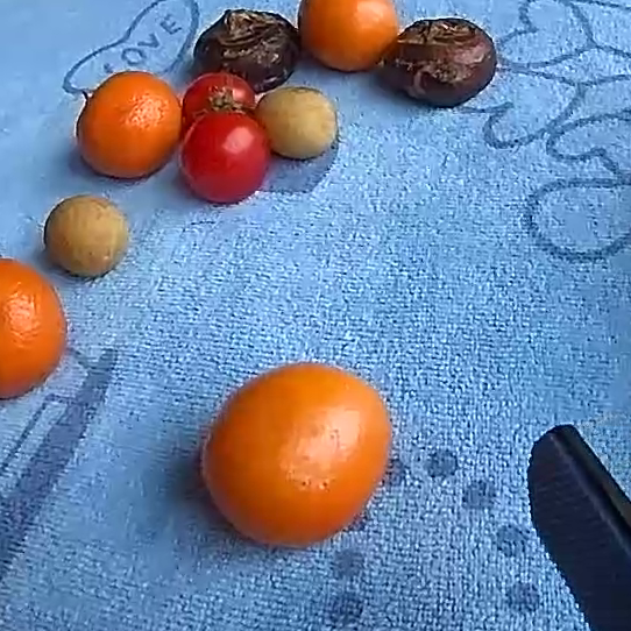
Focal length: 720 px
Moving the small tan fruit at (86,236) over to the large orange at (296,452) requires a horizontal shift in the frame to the right.
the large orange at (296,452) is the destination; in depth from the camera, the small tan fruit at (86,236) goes closer
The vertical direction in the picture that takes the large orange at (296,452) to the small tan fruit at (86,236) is up.
